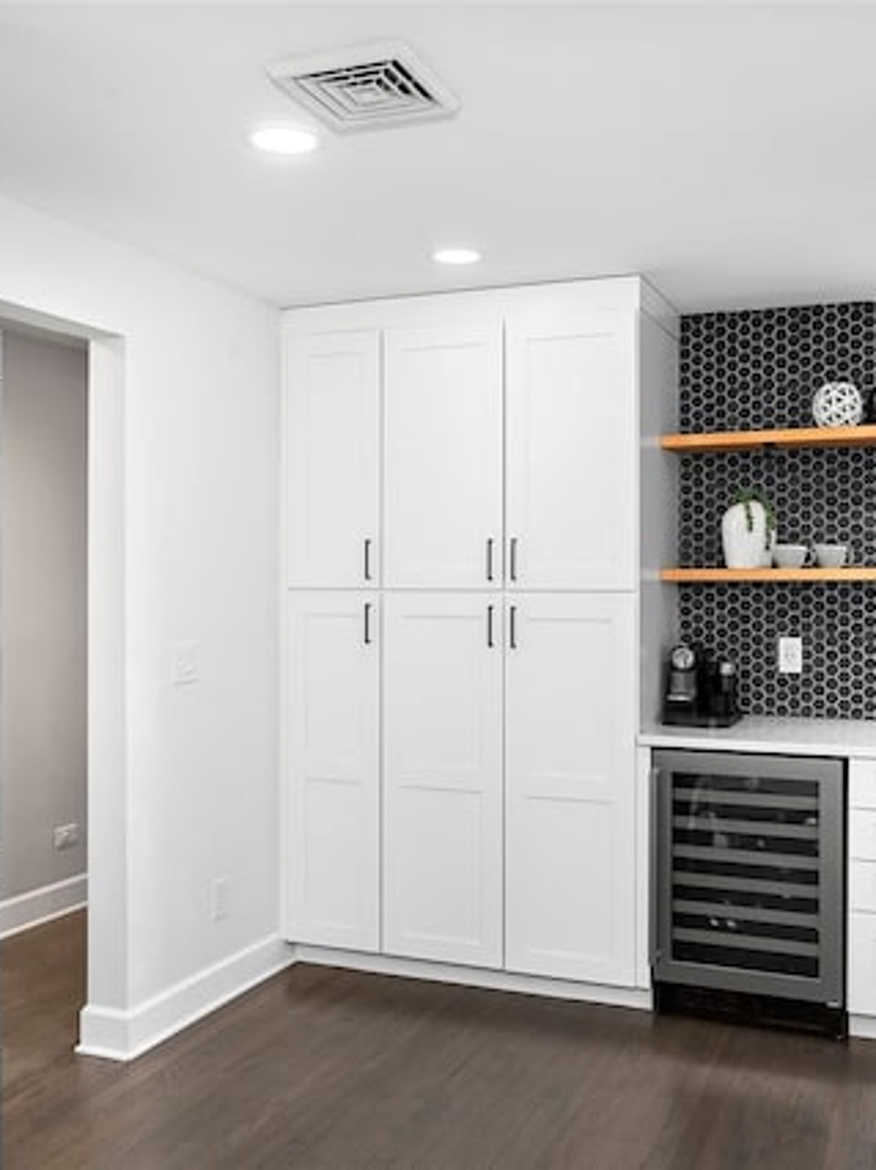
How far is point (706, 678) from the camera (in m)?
4.078
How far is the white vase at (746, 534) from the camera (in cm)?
410.2
